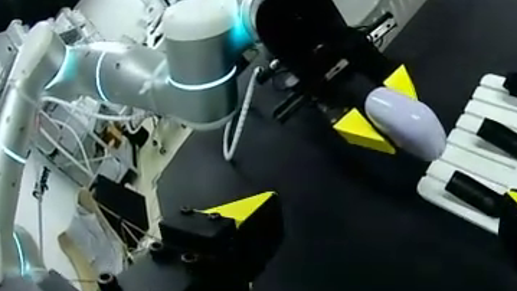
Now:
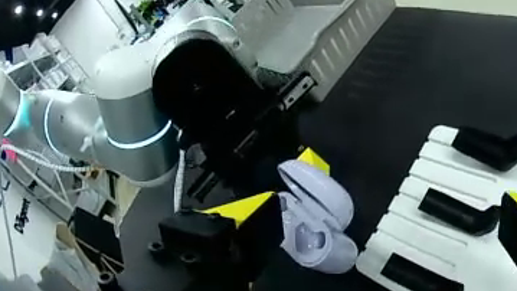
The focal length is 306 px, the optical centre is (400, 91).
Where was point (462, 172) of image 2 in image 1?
[509, 111]
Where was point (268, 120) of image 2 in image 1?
[357, 50]
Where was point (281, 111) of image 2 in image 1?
[369, 42]
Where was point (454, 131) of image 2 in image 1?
[502, 79]
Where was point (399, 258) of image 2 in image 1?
[461, 175]
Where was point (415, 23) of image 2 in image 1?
out of view
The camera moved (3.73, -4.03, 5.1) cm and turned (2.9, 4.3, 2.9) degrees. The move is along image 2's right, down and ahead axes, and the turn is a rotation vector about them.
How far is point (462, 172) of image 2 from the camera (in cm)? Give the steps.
Same point in image 1: (509, 111)
Lens distortion: too large to triangulate
Depth by eye ≈ 25.8 cm
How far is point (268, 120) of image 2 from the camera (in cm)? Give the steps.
Same point in image 1: (357, 50)
Lens distortion: too large to triangulate
Depth by eye ≈ 20.3 cm
